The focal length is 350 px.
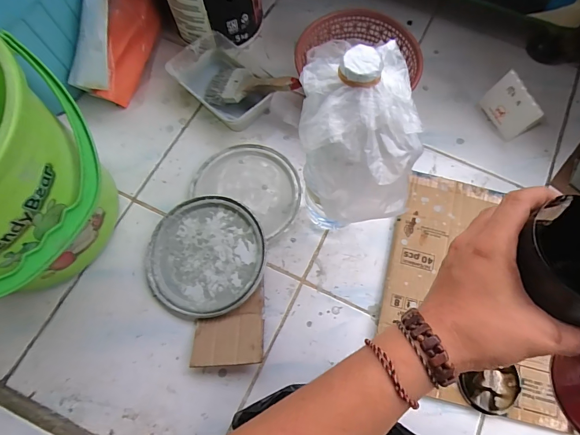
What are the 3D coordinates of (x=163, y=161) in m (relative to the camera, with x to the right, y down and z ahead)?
(-0.216, -0.097, 0.625)

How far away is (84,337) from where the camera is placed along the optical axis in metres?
0.534

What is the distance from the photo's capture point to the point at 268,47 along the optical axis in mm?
714

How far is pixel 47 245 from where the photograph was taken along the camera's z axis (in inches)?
17.07

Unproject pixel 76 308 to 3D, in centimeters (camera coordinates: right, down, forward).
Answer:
(-31.6, 13.6, 55.3)

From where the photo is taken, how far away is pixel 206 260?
21.23 inches

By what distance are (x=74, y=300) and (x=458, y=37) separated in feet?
2.738

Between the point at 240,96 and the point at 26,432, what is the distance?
55.4 cm

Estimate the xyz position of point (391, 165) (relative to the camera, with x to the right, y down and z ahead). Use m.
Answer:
(0.087, -0.044, 0.293)

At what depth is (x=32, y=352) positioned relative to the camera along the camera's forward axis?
531 millimetres

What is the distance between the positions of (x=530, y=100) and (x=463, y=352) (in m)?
0.507

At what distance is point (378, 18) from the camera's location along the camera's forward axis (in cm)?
58.2

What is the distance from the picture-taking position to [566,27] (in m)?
0.568

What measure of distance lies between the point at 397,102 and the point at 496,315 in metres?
0.178

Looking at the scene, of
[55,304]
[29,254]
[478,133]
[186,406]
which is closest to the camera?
[29,254]

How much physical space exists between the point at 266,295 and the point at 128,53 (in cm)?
48.6

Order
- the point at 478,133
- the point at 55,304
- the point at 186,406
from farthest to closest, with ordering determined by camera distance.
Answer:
the point at 478,133
the point at 55,304
the point at 186,406

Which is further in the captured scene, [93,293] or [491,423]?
[93,293]

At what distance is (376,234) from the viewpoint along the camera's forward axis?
0.547 meters

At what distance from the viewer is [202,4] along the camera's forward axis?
1.984ft

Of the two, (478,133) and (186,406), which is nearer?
(186,406)

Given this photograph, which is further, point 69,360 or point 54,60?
point 54,60

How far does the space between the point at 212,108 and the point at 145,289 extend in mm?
320
